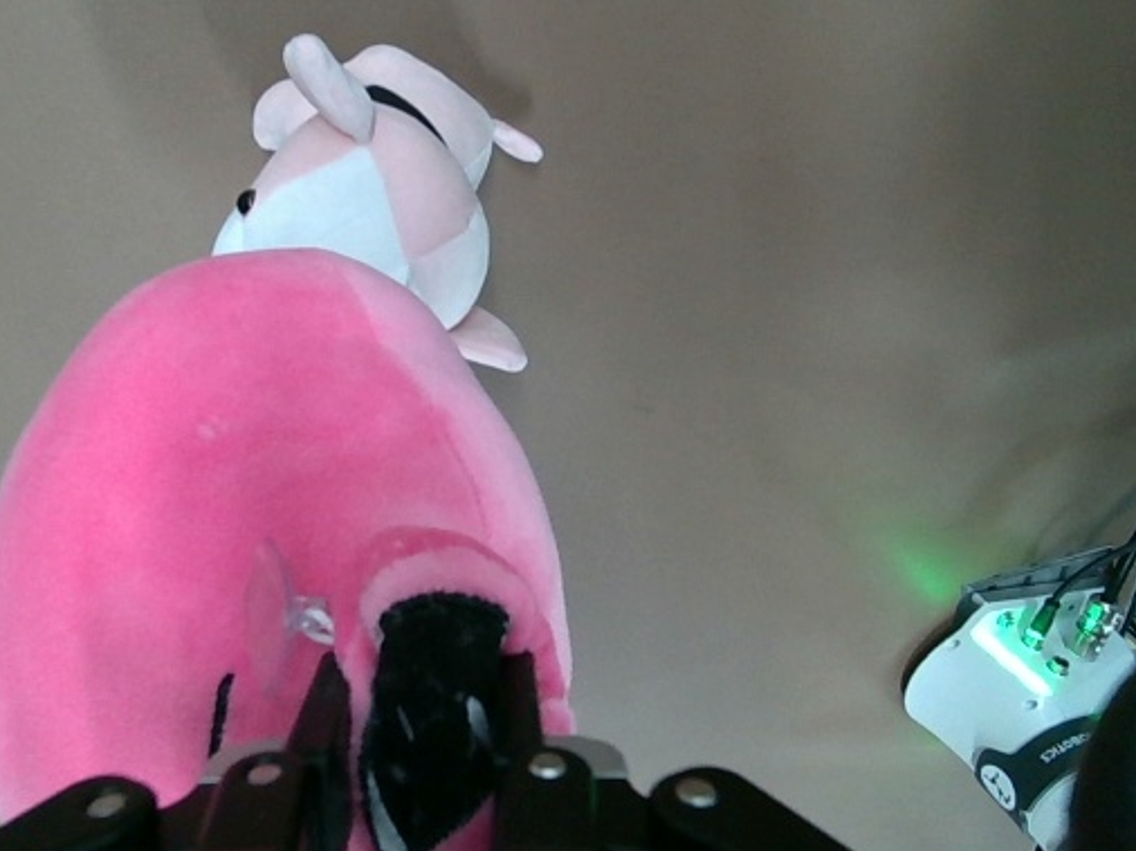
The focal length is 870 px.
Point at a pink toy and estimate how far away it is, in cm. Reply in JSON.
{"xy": [266, 456], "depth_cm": 16.5}
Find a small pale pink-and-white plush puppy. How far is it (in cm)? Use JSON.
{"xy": [380, 147], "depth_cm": 34.0}
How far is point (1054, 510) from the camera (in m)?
0.76
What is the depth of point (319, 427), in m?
0.17
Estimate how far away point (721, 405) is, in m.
0.61
